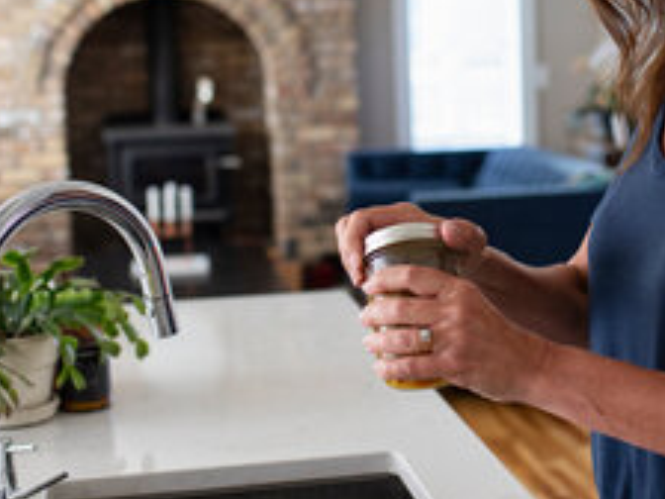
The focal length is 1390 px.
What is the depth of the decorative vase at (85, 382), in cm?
189.6
